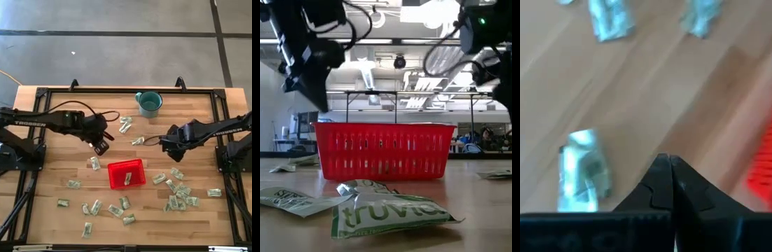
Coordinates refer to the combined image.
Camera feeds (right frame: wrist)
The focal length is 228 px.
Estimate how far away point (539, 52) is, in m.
0.201
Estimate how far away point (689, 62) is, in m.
0.222
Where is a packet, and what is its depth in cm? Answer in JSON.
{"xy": [582, 178], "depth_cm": 19.7}
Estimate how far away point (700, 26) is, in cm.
22.5
